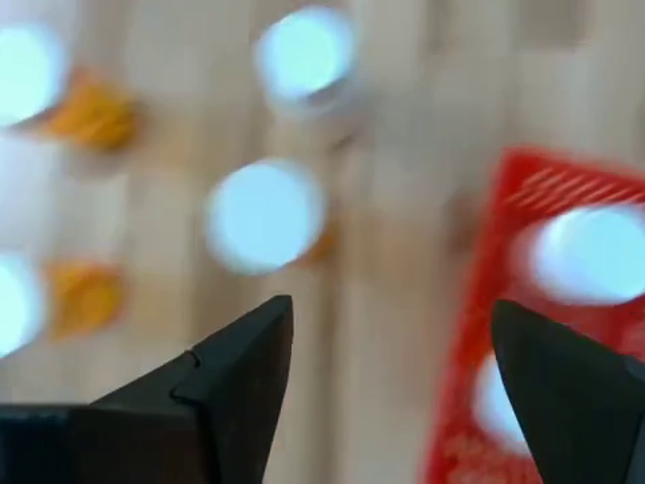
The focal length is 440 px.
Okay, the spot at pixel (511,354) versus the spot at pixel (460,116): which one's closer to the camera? the spot at pixel (511,354)
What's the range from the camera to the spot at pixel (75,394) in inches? 10.4 inches
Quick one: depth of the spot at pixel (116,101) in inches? 9.7 inches
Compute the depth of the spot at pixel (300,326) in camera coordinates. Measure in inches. 9.6 inches
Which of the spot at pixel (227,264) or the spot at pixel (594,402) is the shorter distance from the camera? the spot at pixel (594,402)
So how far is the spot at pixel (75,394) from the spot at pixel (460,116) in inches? 10.7 inches
